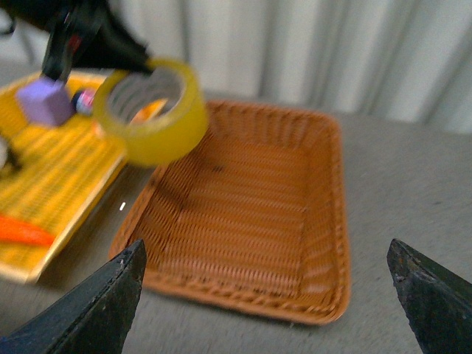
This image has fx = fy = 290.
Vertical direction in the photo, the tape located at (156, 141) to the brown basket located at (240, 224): down.
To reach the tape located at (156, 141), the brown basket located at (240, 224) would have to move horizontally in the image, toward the left.
